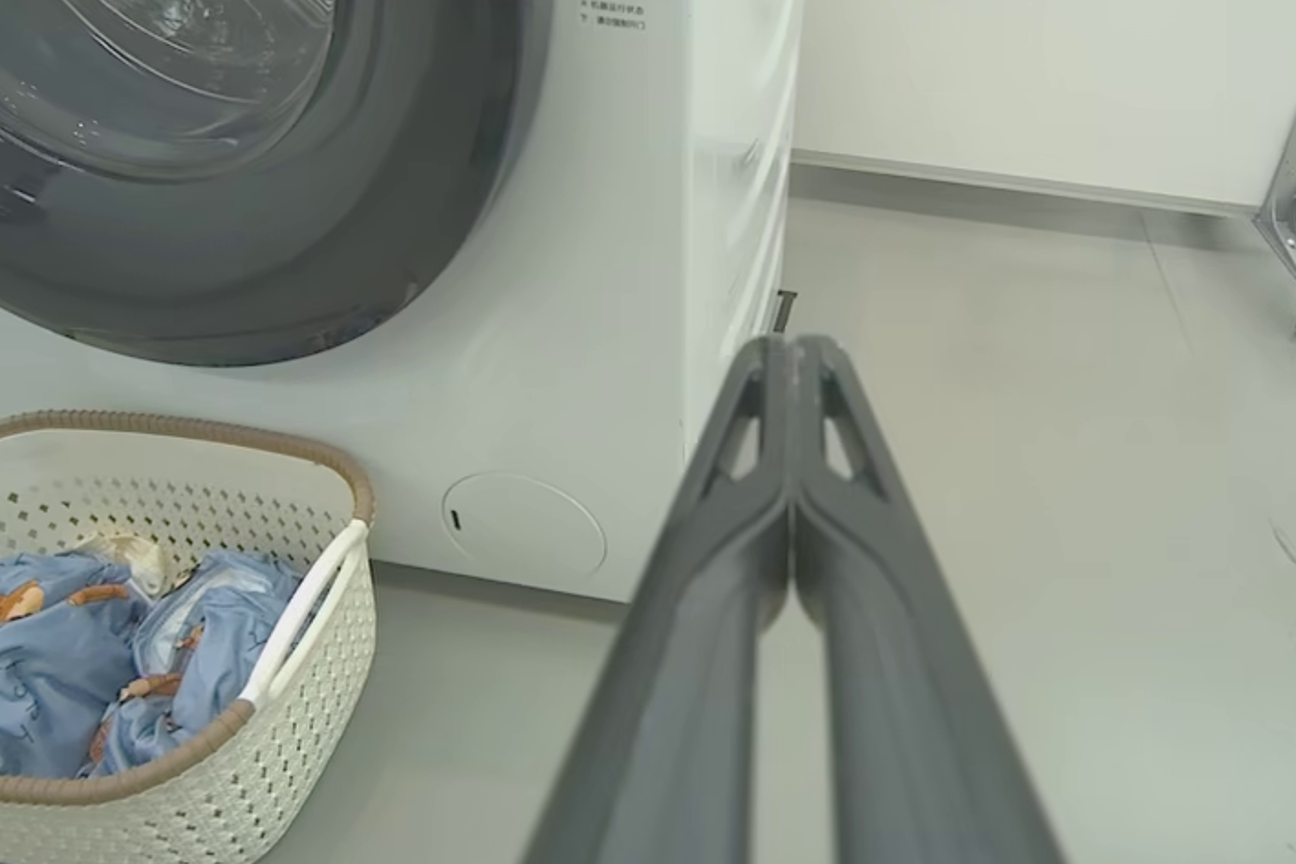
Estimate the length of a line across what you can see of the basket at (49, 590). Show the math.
True size ~ 24.9 cm
Edges: (6, 862), (78, 412)
Size in pixels = sqrt((78 - 6)**2 + (862 - 412)**2) = 456 px
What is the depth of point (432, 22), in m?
0.35
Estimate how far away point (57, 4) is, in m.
0.45
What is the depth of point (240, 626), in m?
0.49
